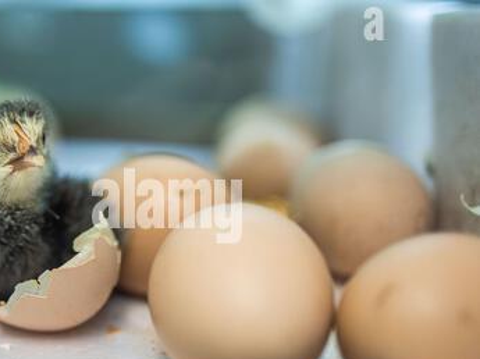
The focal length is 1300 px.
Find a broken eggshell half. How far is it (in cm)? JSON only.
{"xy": [67, 287], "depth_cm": 35.3}
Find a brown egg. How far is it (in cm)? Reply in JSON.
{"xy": [242, 294], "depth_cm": 31.9}
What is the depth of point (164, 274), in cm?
33.4
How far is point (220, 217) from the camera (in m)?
0.338
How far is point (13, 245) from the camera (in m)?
0.366
